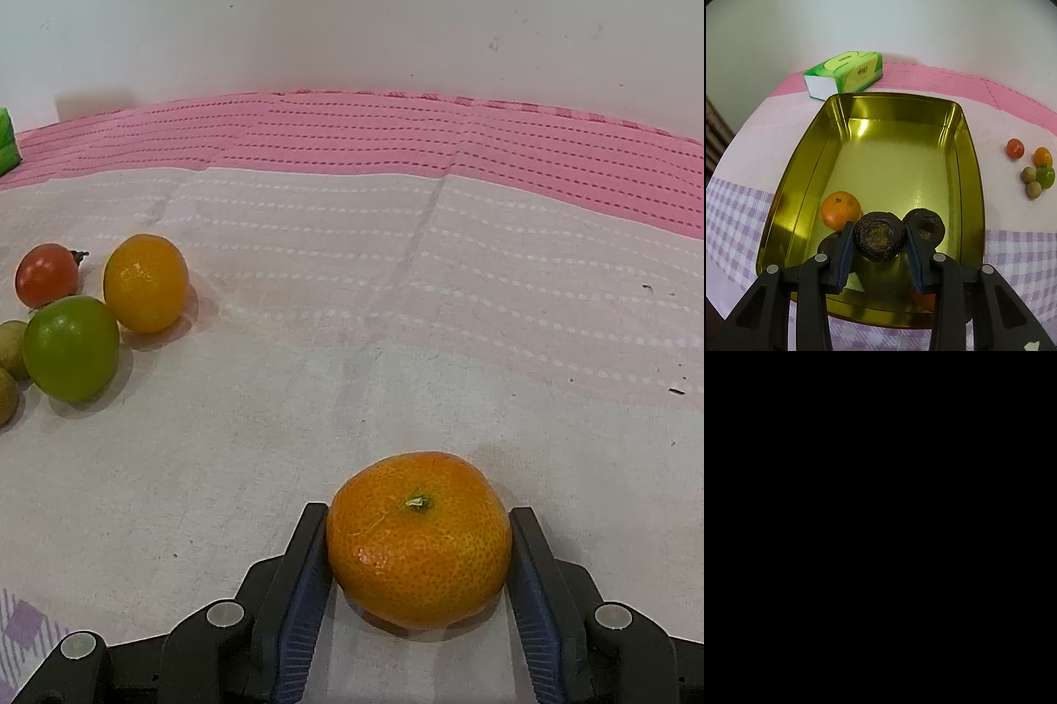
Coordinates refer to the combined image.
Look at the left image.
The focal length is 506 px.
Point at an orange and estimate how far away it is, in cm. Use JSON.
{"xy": [419, 539], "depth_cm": 9.5}
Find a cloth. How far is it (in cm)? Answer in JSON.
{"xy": [497, 326], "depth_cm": 17.7}
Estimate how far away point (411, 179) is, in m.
0.25
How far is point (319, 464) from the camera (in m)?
0.14
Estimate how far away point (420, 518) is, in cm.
9.7
